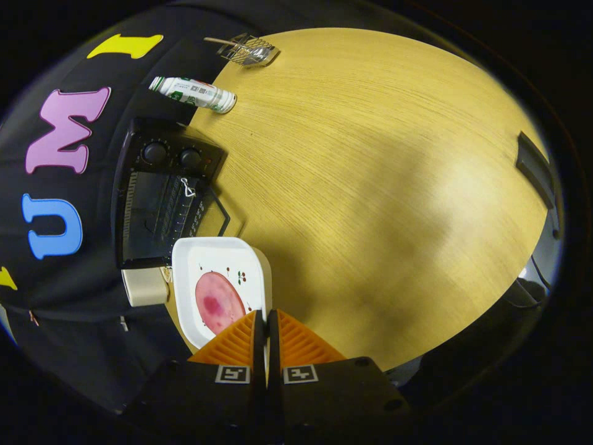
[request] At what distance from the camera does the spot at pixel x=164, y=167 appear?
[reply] 10.7in
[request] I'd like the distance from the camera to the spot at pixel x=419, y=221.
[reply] 7.1in
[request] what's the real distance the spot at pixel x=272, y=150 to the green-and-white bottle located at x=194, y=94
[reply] 8.6in
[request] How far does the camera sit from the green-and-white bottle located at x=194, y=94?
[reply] 10.8in
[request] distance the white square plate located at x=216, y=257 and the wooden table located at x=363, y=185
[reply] 7.2in
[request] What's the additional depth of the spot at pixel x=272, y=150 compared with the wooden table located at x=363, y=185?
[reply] 2.9in
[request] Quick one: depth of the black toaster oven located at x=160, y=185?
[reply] 11.8in
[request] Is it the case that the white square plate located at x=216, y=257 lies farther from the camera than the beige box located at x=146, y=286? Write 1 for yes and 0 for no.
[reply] 0
